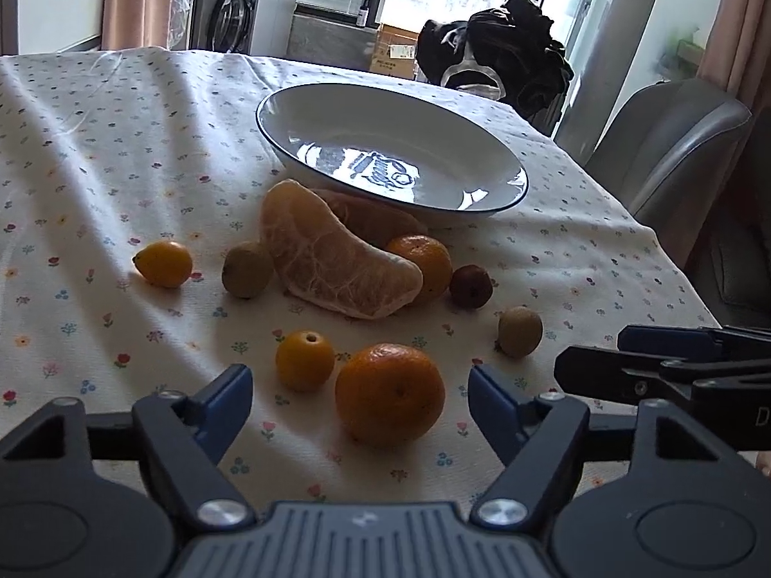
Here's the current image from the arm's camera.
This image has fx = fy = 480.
In camera depth, does carrying the orange at (391, 394) to the plate at (408, 150) take it farther from the lens or closer to the lens? Return JSON.
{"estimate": "farther"}
Quick one: the orange at (391, 394) narrower than 0.03 m? Return JSON.
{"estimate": false}
Which direction in the image, down or up, should the orange at (391, 394) be moved toward the plate at (408, 150)? Return JSON.
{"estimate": "up"}
